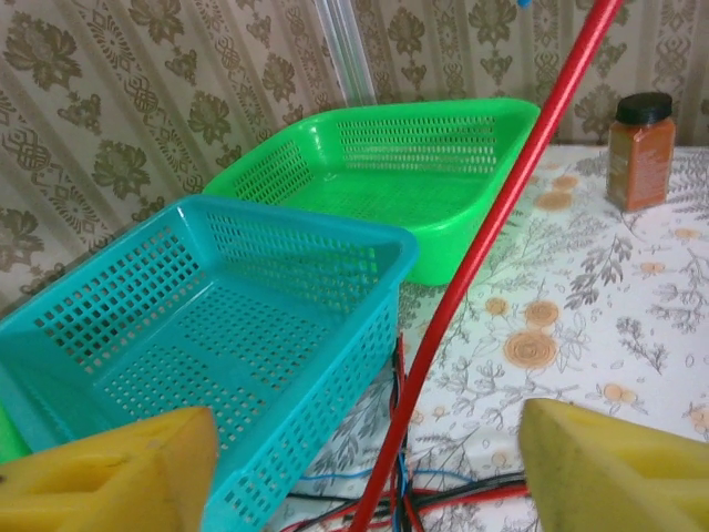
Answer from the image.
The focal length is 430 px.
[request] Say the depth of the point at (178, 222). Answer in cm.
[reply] 51.6 centimeters
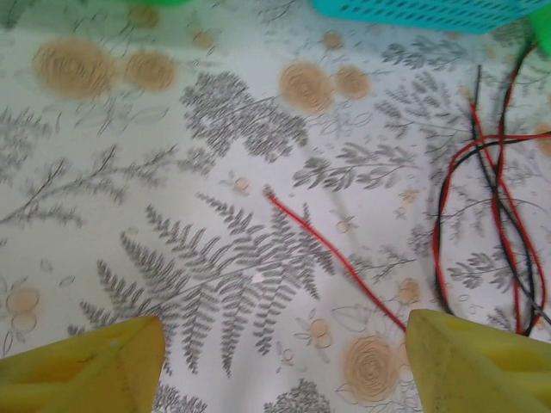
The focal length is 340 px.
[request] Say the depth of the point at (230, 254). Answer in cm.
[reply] 19.6 centimeters
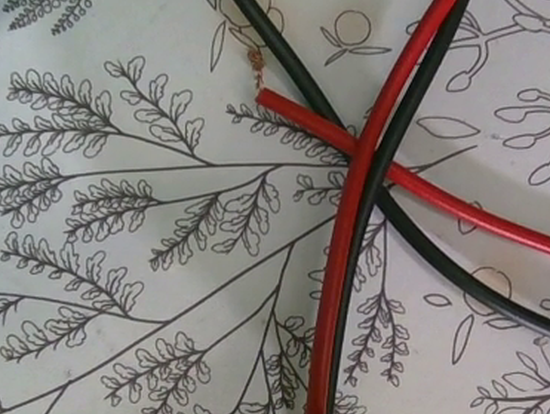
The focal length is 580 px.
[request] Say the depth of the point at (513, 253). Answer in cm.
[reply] 10.4 centimeters
